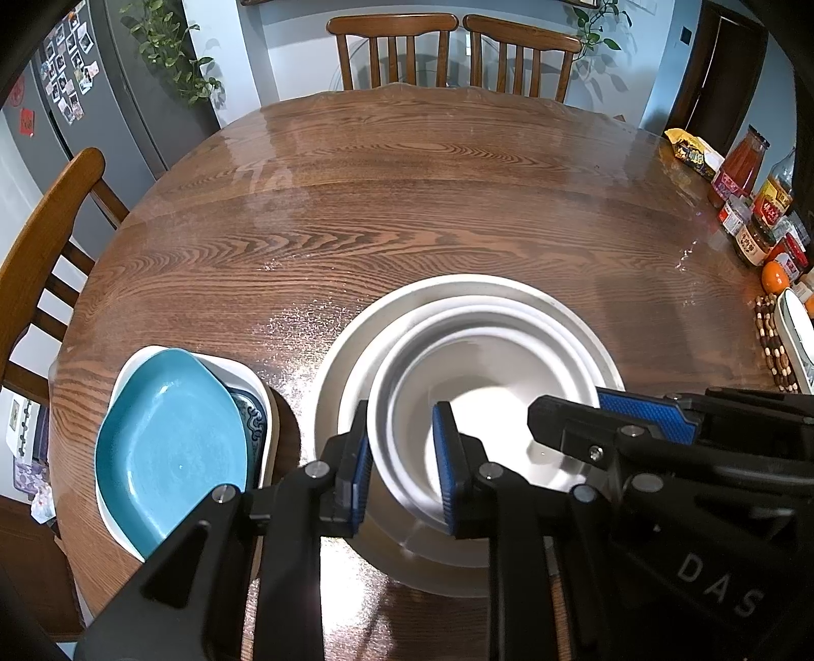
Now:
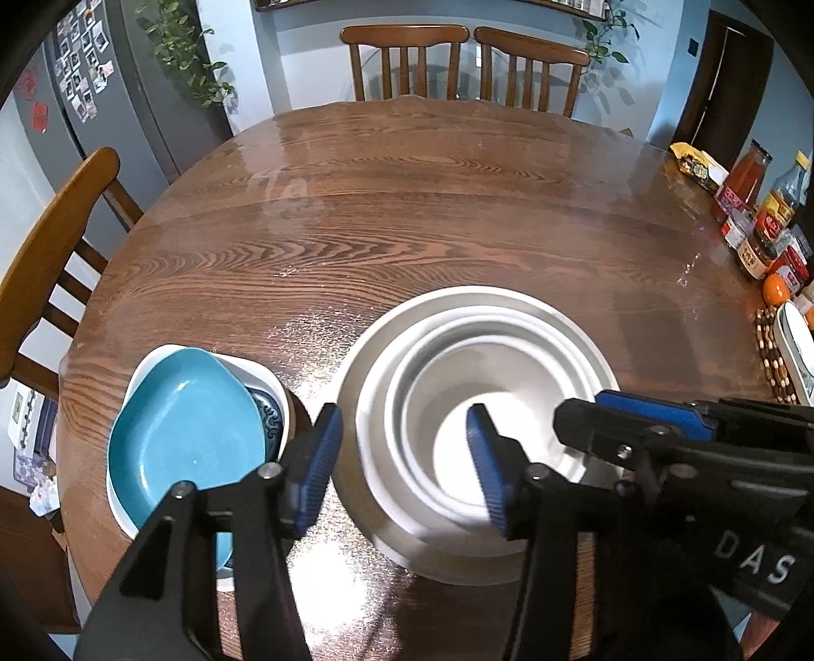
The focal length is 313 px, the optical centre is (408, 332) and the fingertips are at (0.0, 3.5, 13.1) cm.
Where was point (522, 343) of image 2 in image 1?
[518, 335]
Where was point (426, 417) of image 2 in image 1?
[417, 413]
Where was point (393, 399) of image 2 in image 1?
[378, 396]
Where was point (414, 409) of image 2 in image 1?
[404, 405]
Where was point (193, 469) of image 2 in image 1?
[180, 474]
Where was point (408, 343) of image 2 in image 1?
[395, 336]
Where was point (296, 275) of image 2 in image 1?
[280, 268]
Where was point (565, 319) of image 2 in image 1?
[564, 308]
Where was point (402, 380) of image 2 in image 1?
[388, 375]
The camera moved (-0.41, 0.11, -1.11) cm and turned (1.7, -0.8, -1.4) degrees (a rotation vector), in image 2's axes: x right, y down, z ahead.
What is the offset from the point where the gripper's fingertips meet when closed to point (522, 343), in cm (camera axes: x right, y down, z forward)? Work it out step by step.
Match in image 1: (518, 335)
Lens distortion: small
Without the rotation = (518, 335) rotated by (-1.7, 0.8, 1.4) degrees = (523, 347)
Disparity in y = 347 − 343 = 4 px, too small to triangulate
Estimated depth ≈ 13.7 cm
Right of the camera ≈ 5.2 cm
Down from the camera ≈ 0.5 cm
From the fingertips = (right, down, depth) − fingertips = (5.2, 0.5, 13.7) − (0.0, 3.5, 13.1) = (5.2, -3.0, 0.6) cm
Between the fingers? no
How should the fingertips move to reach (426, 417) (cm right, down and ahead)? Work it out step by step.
Match in image 1: (417, 413)
Lens distortion: small
Without the rotation = (417, 413) rotated by (-1.7, 0.8, 1.4) degrees = (419, 423)
Disparity in x = 419 − 426 = -7 px, too small to triangulate
Estimated depth ≈ 14.6 cm
Right of the camera = (x − centre x) × depth ÷ focal length = (426 − 408) × 14.6 ÷ 313 = 0.8 cm
Down from the camera = (y − centre y) × depth ÷ focal length = (417 − 332) × 14.6 ÷ 313 = 4.0 cm
From the fingertips = (right, down, depth) − fingertips = (0.8, 4.0, 14.6) − (0.0, 3.5, 13.1) = (0.8, 0.5, 1.5) cm
Between the fingers? maybe
